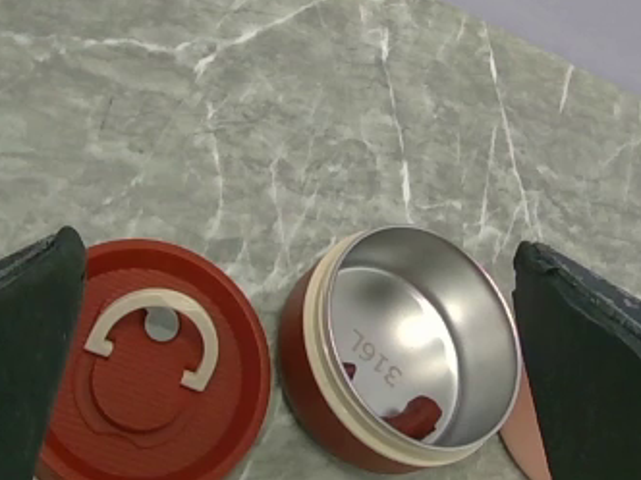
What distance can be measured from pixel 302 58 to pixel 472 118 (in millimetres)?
134

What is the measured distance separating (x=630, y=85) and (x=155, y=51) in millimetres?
431

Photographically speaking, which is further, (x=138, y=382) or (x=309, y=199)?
(x=309, y=199)

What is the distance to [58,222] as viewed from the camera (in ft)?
1.164

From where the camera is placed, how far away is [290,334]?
0.361 meters

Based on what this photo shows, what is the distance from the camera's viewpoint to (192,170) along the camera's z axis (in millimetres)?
401

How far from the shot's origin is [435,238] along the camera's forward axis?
0.389 m

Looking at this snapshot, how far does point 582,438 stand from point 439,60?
18.04 inches

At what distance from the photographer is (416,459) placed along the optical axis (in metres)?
0.343

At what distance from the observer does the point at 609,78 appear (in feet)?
2.100

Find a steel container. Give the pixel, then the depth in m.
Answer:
(402, 347), 0.406 m

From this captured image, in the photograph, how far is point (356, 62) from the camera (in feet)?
1.630

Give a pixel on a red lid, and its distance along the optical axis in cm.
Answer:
[151, 373], 33.0 cm

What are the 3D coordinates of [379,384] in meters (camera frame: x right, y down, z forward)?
(0.030, 0.072, 0.390)

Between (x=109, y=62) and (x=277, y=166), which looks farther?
(x=277, y=166)

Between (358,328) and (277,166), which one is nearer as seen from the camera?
(358,328)

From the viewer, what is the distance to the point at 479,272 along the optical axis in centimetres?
39.3

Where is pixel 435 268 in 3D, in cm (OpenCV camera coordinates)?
(6.1, 1.5, 40.3)

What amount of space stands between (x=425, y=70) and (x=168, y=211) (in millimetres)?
234
